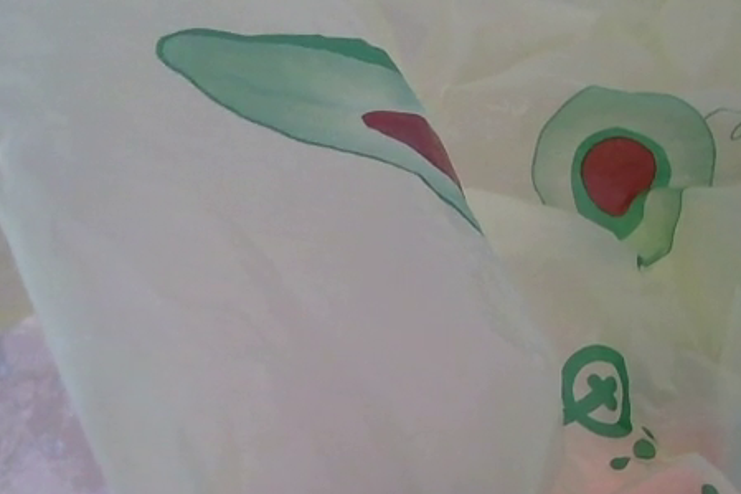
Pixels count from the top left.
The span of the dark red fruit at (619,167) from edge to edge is 0.025 m.
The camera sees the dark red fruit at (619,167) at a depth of 0.230 m.
